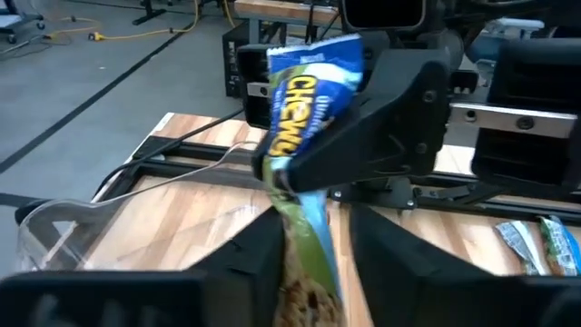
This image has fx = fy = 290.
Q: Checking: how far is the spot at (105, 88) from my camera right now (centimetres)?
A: 243.8 cm.
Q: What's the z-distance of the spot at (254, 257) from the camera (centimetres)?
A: 6.6 cm.
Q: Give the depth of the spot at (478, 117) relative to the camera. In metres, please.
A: 0.133 m.
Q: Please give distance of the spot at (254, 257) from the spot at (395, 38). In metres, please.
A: 0.145 m.
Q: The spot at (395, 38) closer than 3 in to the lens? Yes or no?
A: No.
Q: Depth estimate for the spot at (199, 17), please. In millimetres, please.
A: 4122 mm.
